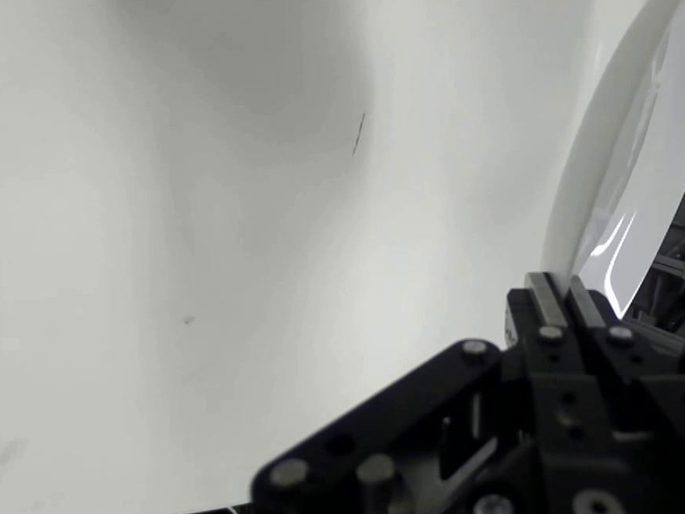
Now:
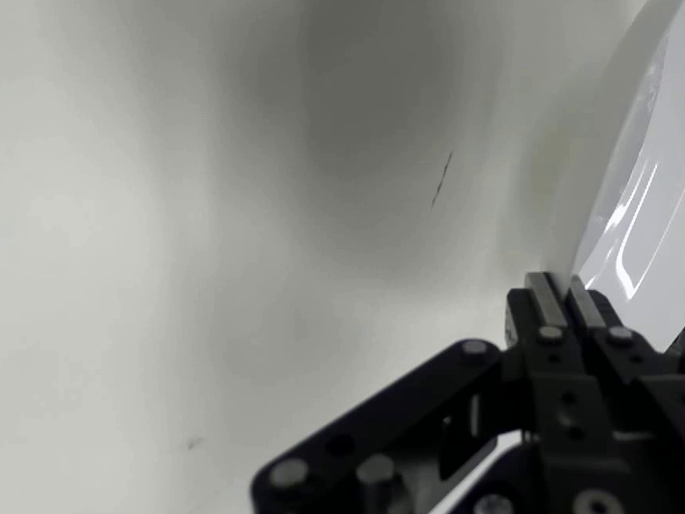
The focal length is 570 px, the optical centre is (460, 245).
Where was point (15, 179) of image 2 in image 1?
[66, 121]
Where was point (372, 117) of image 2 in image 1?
[298, 85]
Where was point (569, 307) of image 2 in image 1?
on the gripper
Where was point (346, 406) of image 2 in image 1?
[297, 309]
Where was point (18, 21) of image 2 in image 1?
[67, 21]
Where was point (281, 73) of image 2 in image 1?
[230, 53]
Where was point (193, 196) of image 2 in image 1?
[176, 137]
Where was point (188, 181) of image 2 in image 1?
[172, 126]
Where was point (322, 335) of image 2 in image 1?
[274, 249]
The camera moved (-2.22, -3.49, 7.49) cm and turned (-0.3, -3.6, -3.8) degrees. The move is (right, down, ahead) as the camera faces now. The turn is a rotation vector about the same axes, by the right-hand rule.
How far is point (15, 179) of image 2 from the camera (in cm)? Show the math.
Same point in image 1: (66, 121)
Lens distortion: small
With the camera's turn undone = (66, 121) rotated by (0.3, 3.6, 3.8) degrees = (125, 99)
Disparity in x = 125 − 15 = 110 px
Pixels from centre = 125 − 460 = -335 px
Depth = (focal length × move right − pixels from centre × move ahead) ÷ disparity = (570 × (-2.22) − (-335) × 7.49) ÷ 110 = (-1265.4 − (-2509.15)) ÷ 110 = 1243.75 ÷ 110 = 11.3 cm
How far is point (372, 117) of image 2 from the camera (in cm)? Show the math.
Same point in image 1: (298, 85)
Lens distortion: small
With the camera's turn undone = (298, 85) rotated by (0.3, 3.6, 3.8) degrees = (347, 75)
Disparity in y = 75 − 117 = -42 px
Pixels from centre = 75 − 245 = -170 px
Depth = (focal length × move down − pixels from centre × move ahead) ÷ disparity = (570 × (-3.49) − (-170) × 7.49) ÷ (-42) = (-1989.3 − (-1273.3)) ÷ (-42) = -716 ÷ (-42) = 17.0 cm
